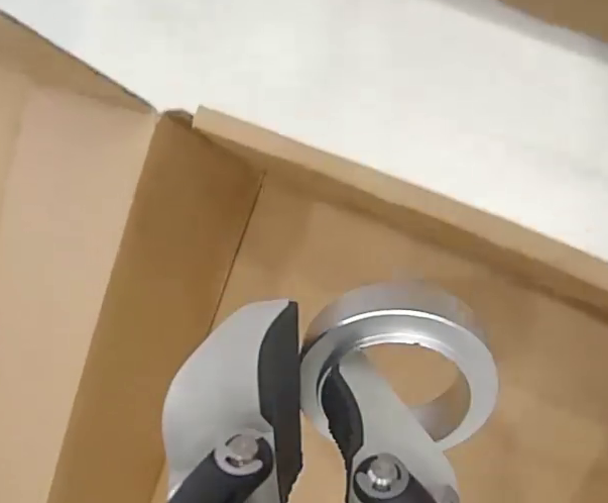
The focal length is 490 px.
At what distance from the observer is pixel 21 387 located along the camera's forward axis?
0.250 m

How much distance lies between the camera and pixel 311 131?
23.5 centimetres

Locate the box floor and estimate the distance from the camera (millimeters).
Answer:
(571, 438), 186 millimeters

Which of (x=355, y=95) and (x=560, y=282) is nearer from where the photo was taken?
(x=560, y=282)

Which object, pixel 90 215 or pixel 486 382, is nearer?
pixel 486 382

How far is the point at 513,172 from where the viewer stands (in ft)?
0.671

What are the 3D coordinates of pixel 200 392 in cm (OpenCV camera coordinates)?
(-2.1, 2.8, 9.5)

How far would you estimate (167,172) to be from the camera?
0.195 metres

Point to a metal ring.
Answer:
(409, 330)

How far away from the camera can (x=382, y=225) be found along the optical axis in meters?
0.217

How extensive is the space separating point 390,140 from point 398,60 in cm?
3.3

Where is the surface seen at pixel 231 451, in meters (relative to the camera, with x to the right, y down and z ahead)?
(-0.013, 0.035, 0.081)

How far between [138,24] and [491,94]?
18.0 centimetres

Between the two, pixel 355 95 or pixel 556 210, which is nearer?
pixel 556 210

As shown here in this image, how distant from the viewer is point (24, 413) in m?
0.240

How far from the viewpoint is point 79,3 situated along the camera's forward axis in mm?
1166

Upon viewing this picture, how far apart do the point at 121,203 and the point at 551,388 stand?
188 millimetres

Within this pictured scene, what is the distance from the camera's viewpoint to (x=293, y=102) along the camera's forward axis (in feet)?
0.782

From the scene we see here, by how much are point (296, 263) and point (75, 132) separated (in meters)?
0.130
